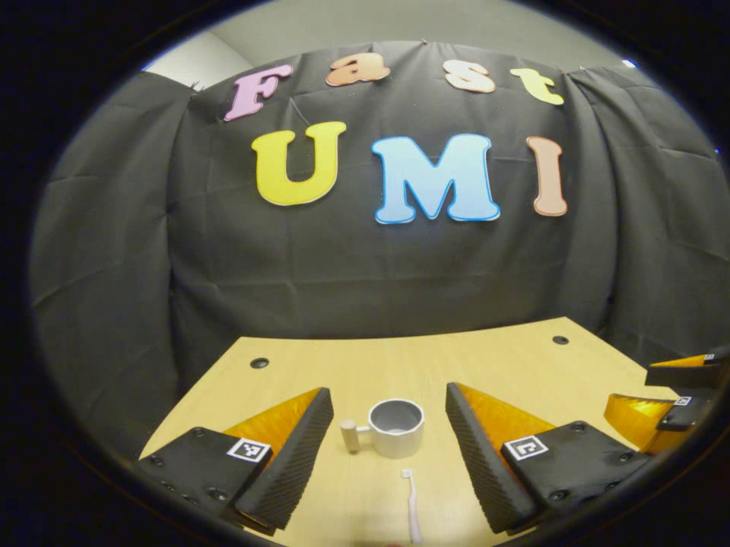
distance camera to the point at column 537, row 314 = 71 cm.
depth of the point at column 578, row 195 = 60 cm.
the point at column 431, row 165 z-depth = 67 cm.
camera range to the point at column 284, row 127 = 72 cm.
